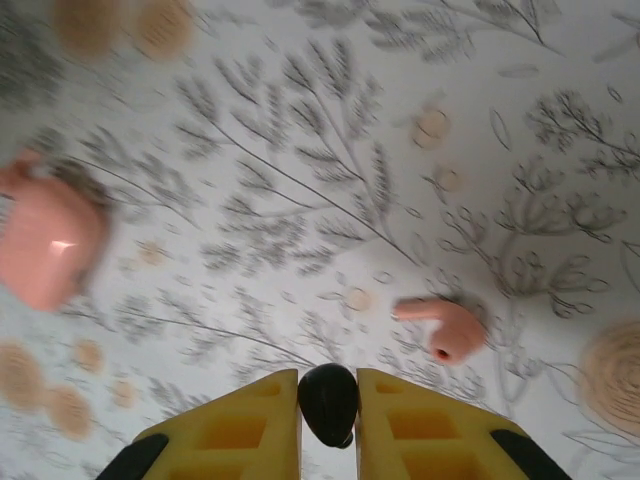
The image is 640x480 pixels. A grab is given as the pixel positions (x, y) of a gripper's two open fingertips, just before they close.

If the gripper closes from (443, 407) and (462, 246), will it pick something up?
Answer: Yes

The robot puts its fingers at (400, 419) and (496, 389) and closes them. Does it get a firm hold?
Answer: No

